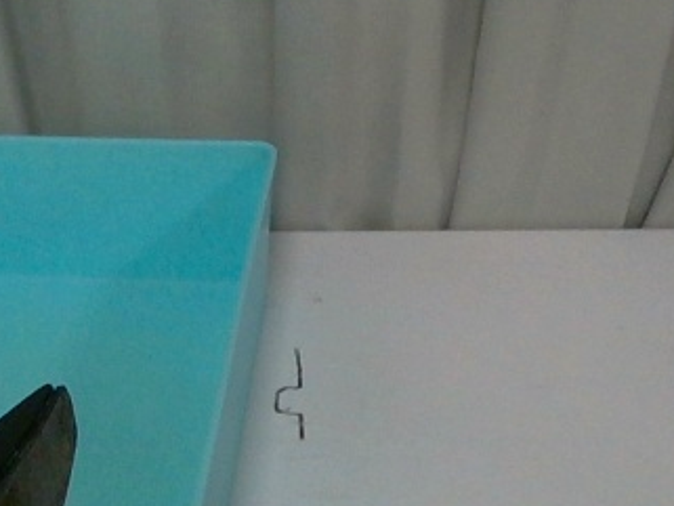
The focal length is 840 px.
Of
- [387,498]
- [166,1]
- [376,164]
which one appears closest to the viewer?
[387,498]

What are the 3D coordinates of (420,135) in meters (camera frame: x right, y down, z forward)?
(0.057, -0.081, 0.571)

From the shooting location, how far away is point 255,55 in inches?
21.05

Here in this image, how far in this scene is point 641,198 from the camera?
62.9 centimetres

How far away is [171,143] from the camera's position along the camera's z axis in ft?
1.623

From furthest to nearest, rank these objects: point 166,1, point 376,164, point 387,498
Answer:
1. point 376,164
2. point 166,1
3. point 387,498

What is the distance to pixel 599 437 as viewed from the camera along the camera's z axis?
46.5 cm

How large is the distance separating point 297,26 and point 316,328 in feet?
0.619

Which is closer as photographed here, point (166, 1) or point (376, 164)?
point (166, 1)

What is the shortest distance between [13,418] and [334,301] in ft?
1.514

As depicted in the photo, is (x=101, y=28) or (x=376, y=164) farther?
(x=376, y=164)

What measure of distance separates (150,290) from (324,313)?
4.52 inches

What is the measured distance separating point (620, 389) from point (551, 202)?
0.543 ft

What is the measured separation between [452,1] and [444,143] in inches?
4.05

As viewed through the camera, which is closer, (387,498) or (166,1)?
(387,498)

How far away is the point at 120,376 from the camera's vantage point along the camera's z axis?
18.94 inches

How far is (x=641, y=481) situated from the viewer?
43.9 centimetres

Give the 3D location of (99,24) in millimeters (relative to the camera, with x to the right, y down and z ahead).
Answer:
(-146, -141, 506)

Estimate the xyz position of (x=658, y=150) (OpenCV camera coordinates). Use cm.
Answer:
(23.0, -7.4, 60.0)

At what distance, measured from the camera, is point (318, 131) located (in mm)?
565

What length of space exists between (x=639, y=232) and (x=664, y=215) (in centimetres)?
2.2

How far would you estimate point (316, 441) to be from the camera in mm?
452

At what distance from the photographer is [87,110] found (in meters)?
0.542
